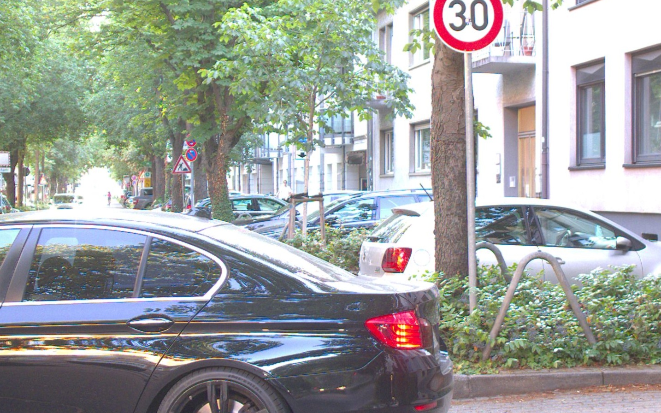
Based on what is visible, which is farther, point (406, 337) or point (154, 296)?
point (154, 296)

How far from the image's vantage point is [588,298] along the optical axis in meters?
14.1

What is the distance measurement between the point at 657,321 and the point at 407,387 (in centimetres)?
546

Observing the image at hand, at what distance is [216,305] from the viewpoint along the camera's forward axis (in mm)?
7741

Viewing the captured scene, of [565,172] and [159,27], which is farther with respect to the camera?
[159,27]

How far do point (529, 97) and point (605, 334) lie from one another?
74.0 ft

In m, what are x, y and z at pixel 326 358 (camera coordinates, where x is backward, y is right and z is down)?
(-7.58, -0.02, 0.73)

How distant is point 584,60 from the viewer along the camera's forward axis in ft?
98.9

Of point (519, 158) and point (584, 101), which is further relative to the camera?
point (519, 158)

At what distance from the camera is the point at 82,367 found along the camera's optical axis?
302 inches

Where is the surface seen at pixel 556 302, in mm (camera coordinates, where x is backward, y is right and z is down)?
(-13755, 1959, 826)

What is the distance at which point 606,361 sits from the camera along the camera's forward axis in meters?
12.2

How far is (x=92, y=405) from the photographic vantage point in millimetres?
7702

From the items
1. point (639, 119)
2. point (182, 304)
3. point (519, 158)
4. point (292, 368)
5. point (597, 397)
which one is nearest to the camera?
point (292, 368)

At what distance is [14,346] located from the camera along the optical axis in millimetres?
7829

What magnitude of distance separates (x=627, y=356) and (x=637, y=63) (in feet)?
50.6

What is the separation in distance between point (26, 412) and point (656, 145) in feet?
67.3

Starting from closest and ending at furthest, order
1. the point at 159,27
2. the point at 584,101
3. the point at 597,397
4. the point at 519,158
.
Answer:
the point at 597,397 < the point at 584,101 < the point at 519,158 < the point at 159,27

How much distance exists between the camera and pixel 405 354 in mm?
7664

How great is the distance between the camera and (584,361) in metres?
12.2

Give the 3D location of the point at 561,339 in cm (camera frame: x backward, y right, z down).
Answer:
(-1257, 183, 105)

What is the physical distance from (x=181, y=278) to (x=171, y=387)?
58cm

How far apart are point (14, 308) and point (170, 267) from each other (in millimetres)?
807
